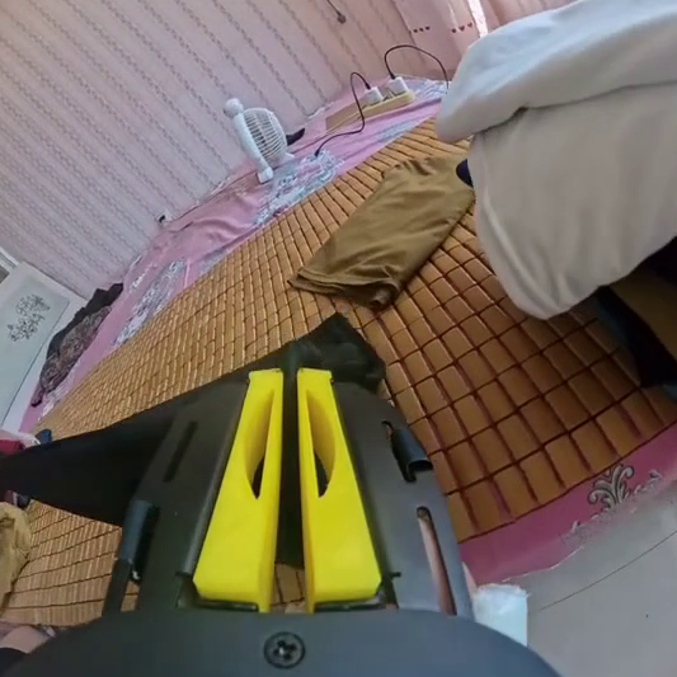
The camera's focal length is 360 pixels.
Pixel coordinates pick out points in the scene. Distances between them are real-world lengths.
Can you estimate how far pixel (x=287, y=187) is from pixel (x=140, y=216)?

124.9 cm.

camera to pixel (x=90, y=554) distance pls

43.1 cm.

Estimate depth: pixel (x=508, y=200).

18.6 cm.

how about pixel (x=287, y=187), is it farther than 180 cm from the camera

No.

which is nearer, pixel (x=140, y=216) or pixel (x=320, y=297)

Pixel (x=320, y=297).

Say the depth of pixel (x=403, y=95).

95.1 cm.

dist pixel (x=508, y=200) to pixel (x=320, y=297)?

37.1 cm.

